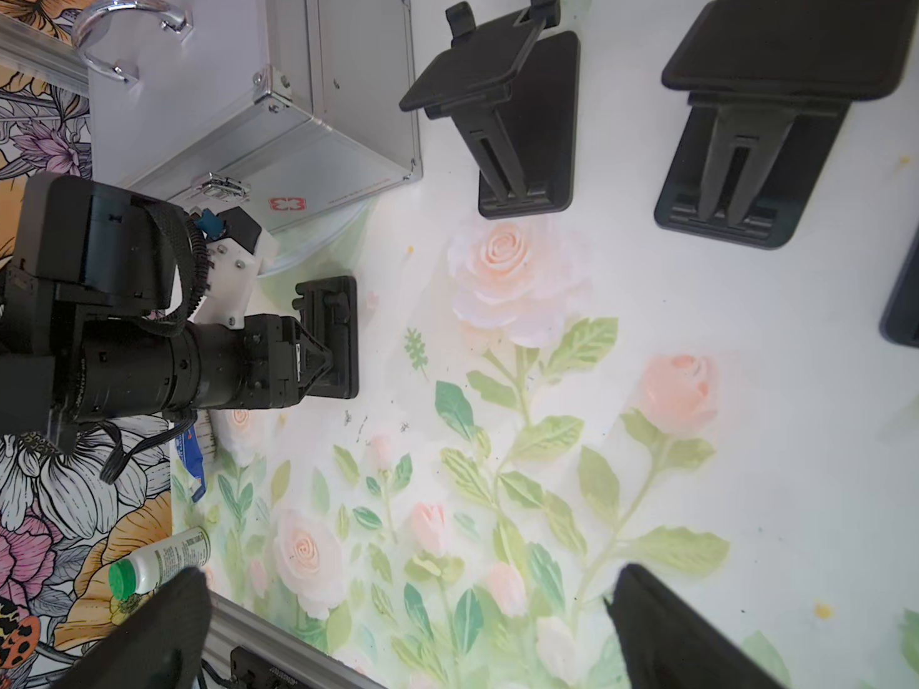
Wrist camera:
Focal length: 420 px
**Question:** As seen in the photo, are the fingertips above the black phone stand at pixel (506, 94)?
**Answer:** no

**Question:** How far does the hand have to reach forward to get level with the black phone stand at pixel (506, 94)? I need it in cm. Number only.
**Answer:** 18.5

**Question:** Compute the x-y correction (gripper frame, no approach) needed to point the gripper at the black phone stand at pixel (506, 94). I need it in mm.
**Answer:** right by 47 / up by 98

